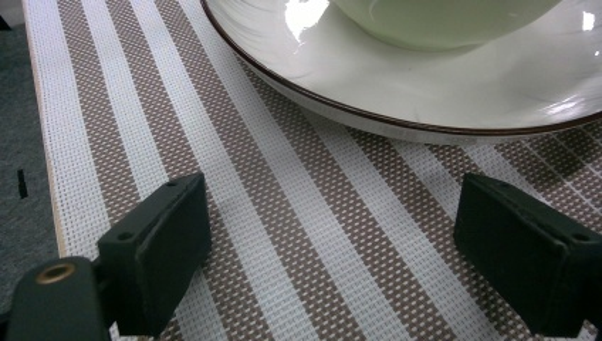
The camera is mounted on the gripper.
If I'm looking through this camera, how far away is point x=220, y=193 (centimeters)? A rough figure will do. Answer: about 11 cm
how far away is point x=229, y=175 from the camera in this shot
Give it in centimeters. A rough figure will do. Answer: about 11 cm
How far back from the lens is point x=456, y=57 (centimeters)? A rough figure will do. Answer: about 14 cm
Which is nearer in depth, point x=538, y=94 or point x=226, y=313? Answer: point x=226, y=313
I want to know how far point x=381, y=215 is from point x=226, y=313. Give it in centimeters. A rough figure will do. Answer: about 6 cm
